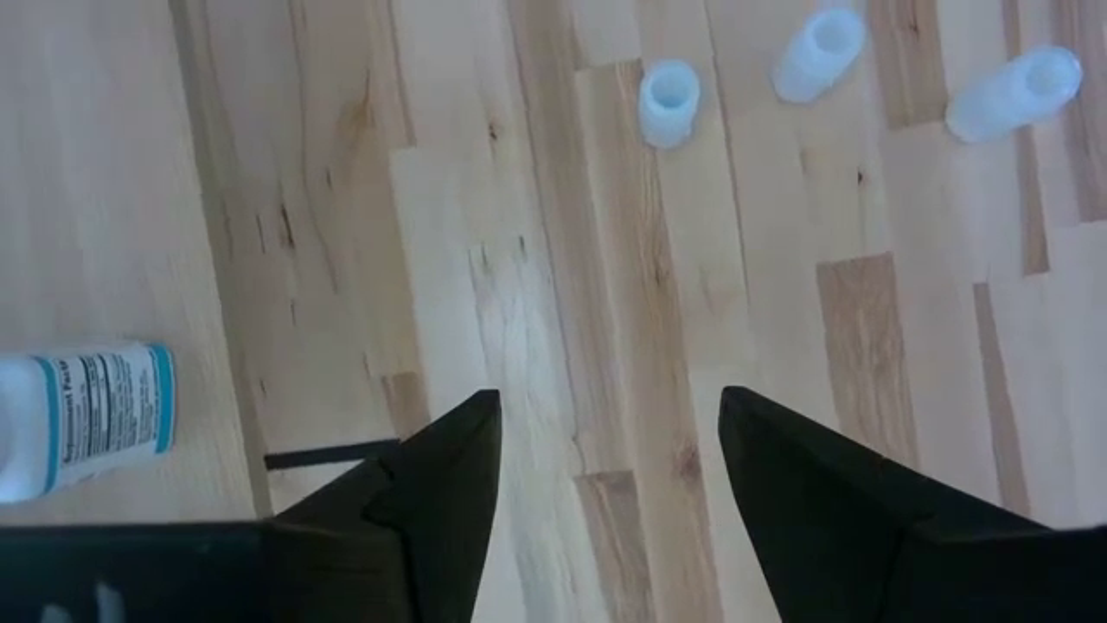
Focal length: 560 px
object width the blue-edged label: 5.0cm
